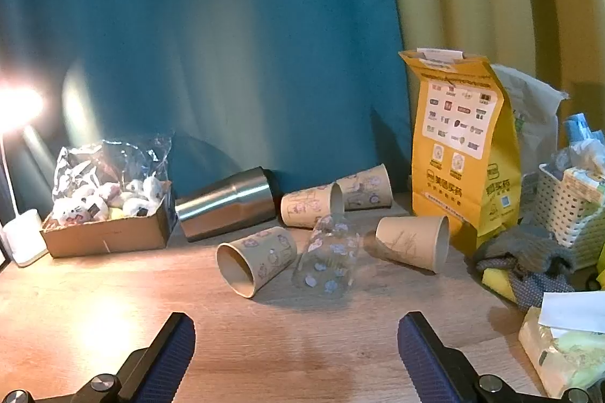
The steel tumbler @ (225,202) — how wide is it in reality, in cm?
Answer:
Roughly 7.5 cm.
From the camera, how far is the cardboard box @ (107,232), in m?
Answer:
Roughly 0.482 m.
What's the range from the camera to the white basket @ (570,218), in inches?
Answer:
Roughly 11.7 in.
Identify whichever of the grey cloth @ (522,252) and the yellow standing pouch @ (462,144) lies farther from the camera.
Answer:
The yellow standing pouch.
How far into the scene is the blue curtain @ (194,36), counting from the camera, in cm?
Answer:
Roughly 44.3 cm.
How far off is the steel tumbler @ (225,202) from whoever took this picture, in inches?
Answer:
Roughly 19.7 in.
